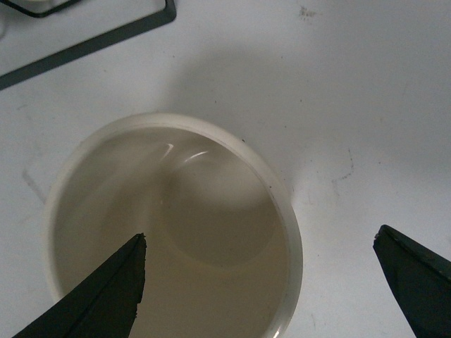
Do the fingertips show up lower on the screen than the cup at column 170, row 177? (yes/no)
Yes.
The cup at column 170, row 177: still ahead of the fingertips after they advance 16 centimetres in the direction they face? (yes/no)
no
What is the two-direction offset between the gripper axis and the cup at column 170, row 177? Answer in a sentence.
Aligning the claw with the cup at column 170, row 177 in the gripper frame takes 4.3 centimetres to the left and 2.2 centimetres down.
